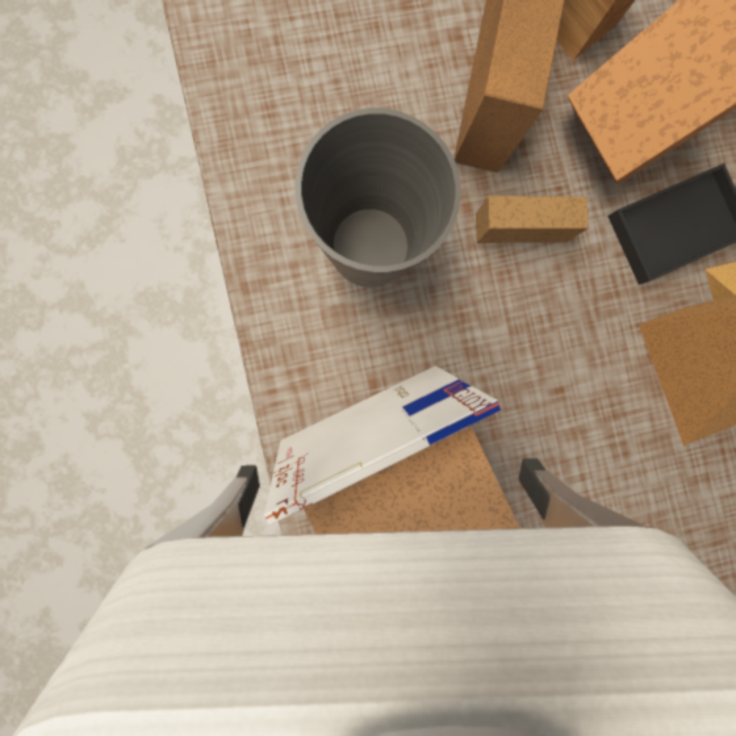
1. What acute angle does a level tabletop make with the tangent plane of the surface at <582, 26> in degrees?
about 90 deg
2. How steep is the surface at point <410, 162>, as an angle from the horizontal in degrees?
about 81 deg
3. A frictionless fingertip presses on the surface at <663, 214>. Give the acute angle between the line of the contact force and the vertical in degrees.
about 0 deg
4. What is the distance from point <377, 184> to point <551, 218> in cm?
about 12.3 cm
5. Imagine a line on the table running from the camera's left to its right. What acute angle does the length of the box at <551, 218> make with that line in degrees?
about 1 deg
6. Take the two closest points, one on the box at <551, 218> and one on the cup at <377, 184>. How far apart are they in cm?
about 4.6 cm
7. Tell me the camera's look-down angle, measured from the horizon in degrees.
about 87 deg
